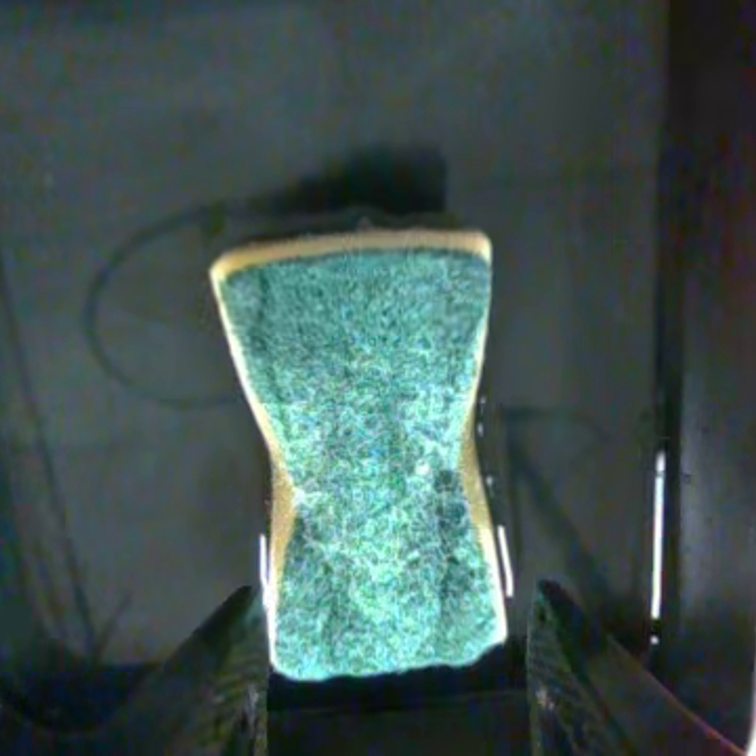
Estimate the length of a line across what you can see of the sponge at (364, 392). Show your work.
Real size ≈ 9.4 cm
Edge pixels: (348, 233), (394, 672)
Apparent size = √((394 − 348)² + (672 − 233)²) = 441 px
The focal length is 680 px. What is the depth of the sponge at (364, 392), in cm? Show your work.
Depth = focal length × real size ÷ apparent size = 680 × 9.4 ÷ 441 = 14.5 cm
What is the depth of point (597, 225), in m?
0.15
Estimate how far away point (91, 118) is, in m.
0.15
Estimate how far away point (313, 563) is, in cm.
14.3
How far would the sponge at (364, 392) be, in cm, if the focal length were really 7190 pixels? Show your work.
Depth = focal length × real size ÷ apparent size = 7190 × 9.4 ÷ 441 = 153.3 cm
